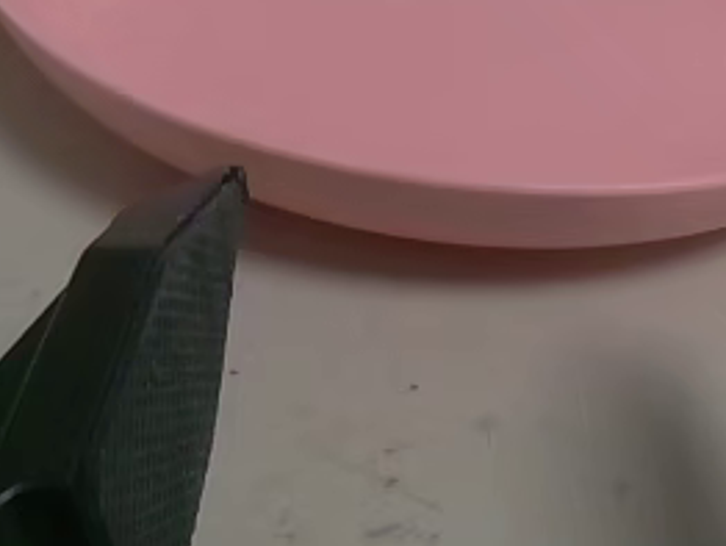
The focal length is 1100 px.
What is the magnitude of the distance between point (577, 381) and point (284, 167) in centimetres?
5.1

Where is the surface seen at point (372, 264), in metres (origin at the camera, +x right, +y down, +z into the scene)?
(0.002, -0.002, 0.170)

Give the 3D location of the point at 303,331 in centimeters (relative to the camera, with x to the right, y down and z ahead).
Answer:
(-0.8, 0.8, 16.0)

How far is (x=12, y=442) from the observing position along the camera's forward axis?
0.090 meters

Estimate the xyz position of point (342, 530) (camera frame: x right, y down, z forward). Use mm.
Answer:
(-2, 30, 136)

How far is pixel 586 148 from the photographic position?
183 mm

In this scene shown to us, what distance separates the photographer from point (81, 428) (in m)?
0.090

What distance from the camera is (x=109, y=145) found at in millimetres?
185

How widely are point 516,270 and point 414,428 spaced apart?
0.034 meters

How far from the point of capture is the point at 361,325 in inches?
6.33

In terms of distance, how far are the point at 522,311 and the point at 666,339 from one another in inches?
0.84

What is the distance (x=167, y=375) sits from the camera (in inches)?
4.15

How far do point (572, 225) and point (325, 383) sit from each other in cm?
4.1

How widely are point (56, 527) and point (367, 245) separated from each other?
0.299ft

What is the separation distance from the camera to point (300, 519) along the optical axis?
0.137 meters

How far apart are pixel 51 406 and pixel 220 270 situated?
0.105 ft

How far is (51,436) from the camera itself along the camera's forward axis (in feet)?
0.295

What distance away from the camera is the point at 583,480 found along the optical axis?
0.141 m
